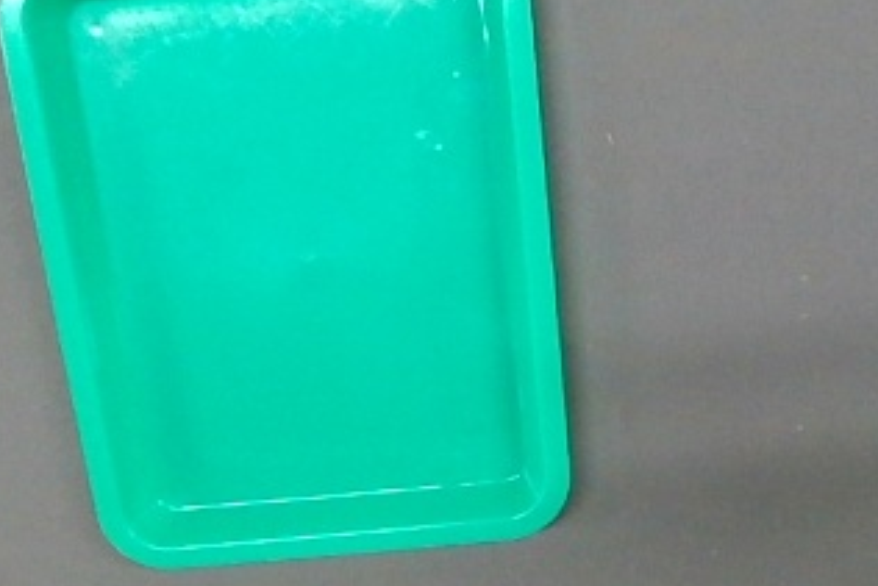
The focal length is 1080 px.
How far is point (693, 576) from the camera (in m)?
0.638
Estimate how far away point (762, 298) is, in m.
0.596
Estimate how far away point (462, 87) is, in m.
0.564
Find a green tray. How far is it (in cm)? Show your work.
Pixel: (282, 129)
Endpoints: (44, 263), (548, 218)
Size in the image = sqrt((548 - 44)^2 + (263 - 218)^2) = 506 px
Physical size ≈ 26.4 cm
Distance = focal length * physical size / size in the image = 1080 * 26.4 / 506 = 56.3 cm
